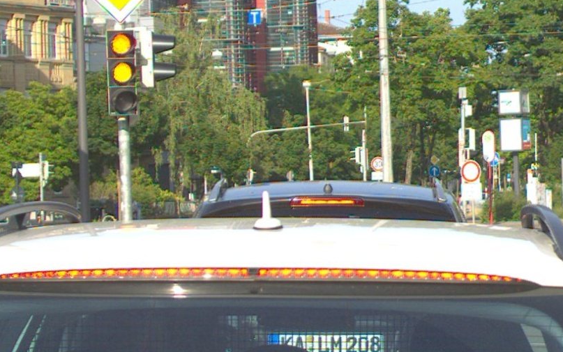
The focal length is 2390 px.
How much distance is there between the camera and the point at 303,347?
365cm

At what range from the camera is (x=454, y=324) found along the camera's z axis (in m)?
3.60

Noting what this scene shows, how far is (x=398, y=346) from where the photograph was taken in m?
3.64

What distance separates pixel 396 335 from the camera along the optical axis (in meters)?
3.66

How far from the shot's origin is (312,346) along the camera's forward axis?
3.67 meters

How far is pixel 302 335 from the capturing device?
3.63m

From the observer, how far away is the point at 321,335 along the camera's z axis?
12.0 feet

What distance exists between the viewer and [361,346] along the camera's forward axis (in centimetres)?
363
